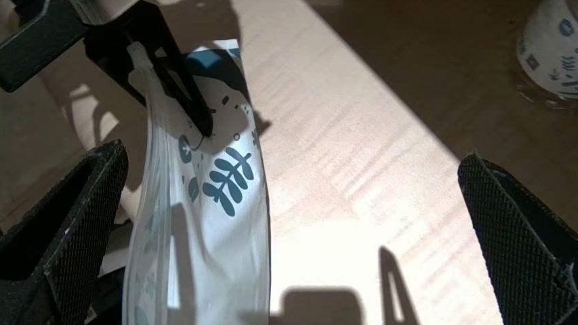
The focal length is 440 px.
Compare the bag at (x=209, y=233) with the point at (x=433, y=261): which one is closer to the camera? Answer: bag at (x=209, y=233)
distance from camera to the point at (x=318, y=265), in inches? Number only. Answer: 11
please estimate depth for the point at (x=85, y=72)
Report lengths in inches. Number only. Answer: 14
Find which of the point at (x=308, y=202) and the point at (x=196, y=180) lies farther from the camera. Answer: point at (x=308, y=202)
